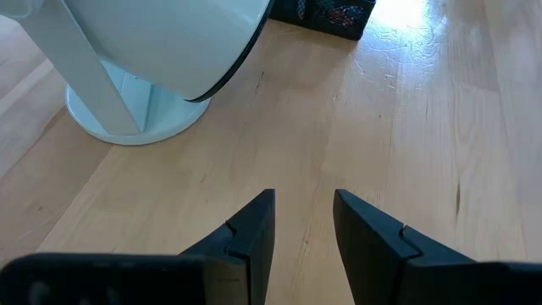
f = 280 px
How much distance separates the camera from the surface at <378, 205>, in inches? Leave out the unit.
7.2

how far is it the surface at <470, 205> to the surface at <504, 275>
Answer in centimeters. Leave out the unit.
19.0

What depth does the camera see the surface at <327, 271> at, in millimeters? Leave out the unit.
158

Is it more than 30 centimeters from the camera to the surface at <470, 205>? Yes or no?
no

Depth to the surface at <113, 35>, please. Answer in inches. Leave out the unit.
4.7

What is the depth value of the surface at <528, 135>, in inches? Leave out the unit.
8.9

